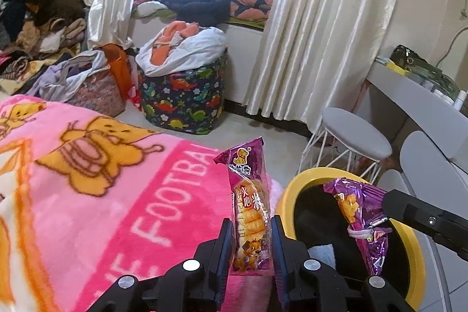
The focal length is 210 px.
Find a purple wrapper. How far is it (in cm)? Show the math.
Pixel: (244, 161)
Endpoints: (238, 146), (251, 274)
Apparent span = sqrt((251 - 238)^2 + (274 - 146)^2) = 129 px
Actual span: about 7.5 cm
Depth = focal length * actual span / apparent span = 210 * 7.5 / 129 = 12.2 cm
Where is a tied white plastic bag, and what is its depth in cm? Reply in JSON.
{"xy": [200, 50], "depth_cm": 88.6}
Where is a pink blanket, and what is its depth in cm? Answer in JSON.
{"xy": [82, 199], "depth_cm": 21.3}
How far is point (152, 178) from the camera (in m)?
0.279
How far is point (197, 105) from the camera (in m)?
1.087
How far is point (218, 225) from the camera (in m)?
0.250
